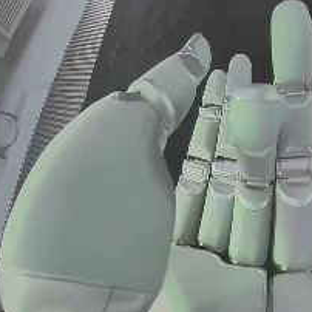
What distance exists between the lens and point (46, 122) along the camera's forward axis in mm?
1181

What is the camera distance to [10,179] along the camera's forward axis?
1258 millimetres

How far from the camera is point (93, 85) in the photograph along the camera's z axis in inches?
41.53

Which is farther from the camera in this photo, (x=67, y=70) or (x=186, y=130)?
(x=67, y=70)

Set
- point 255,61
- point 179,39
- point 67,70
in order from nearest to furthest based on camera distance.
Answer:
point 255,61 < point 179,39 < point 67,70

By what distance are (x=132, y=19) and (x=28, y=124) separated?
3.067ft

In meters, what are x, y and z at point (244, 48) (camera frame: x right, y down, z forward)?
(0.354, -0.333, 0.734)

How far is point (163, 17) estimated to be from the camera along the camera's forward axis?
0.953 meters

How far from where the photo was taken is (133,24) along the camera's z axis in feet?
3.390

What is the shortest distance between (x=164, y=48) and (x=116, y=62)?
0.270m

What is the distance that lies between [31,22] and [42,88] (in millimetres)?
700

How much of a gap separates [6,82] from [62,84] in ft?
2.573

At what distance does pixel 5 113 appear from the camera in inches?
55.95

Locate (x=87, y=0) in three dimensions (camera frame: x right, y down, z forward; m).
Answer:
(-0.529, -0.934, 1.350)

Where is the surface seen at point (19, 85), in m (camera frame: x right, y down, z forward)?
(-1.121, -0.432, 1.447)

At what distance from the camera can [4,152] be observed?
131.6 cm

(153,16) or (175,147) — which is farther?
(153,16)

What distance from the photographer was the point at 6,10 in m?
1.295

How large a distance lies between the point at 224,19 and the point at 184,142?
1.593 feet

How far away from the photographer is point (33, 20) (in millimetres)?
1581

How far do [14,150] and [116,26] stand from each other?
100.8 centimetres

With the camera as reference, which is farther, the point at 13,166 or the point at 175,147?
the point at 13,166

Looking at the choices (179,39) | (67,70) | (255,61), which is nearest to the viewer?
(255,61)
